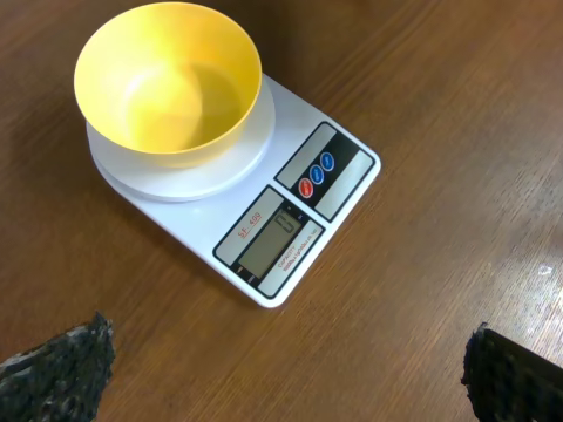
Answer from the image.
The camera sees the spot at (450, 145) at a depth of 335 millimetres.
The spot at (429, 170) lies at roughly 327 millimetres from the camera.
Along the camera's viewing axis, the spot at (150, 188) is 278 millimetres out.
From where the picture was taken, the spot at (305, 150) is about 305 millimetres away.
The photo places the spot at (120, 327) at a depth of 278 millimetres.
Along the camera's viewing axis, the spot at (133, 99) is 291 millimetres out.
